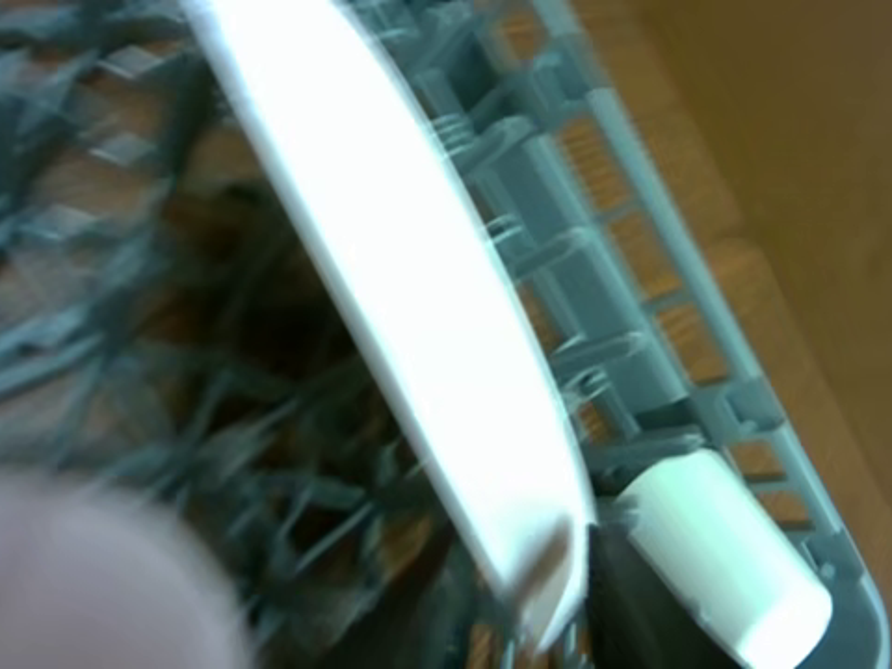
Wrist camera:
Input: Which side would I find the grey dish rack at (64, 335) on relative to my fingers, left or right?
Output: That's left.
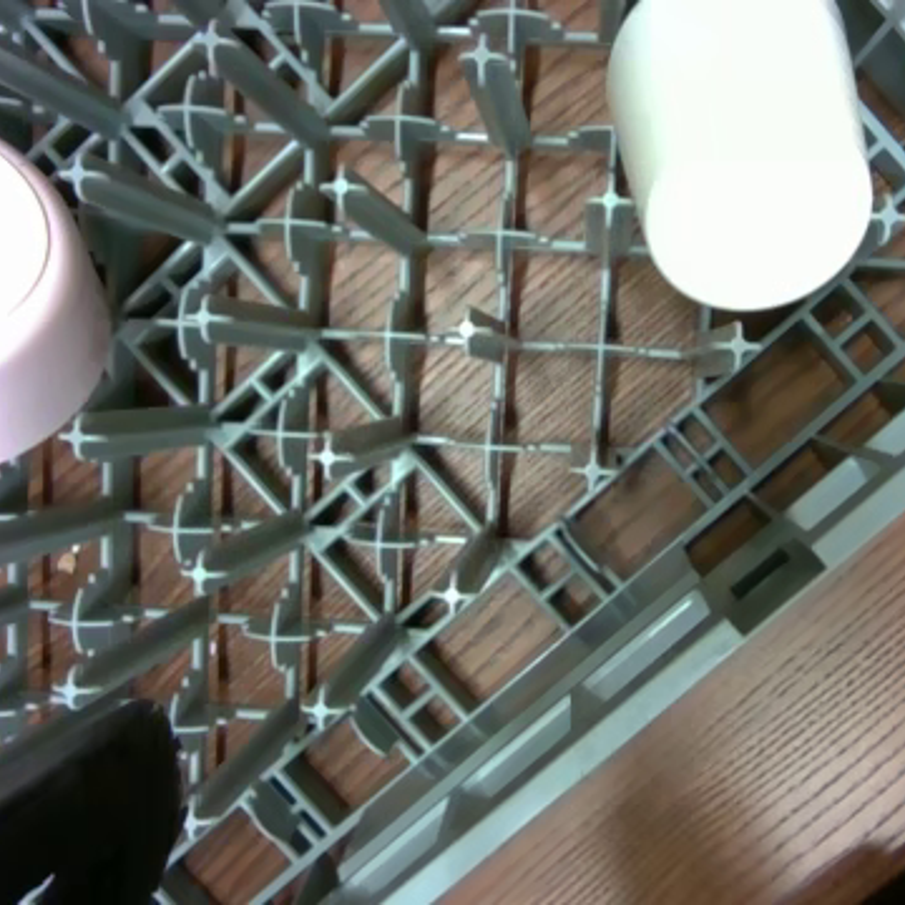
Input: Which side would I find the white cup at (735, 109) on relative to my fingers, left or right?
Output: That's right.
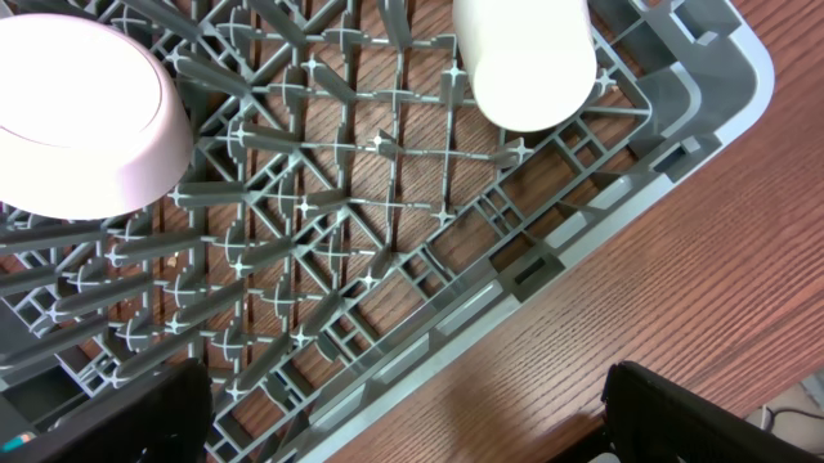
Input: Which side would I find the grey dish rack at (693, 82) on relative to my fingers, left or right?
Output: That's right.
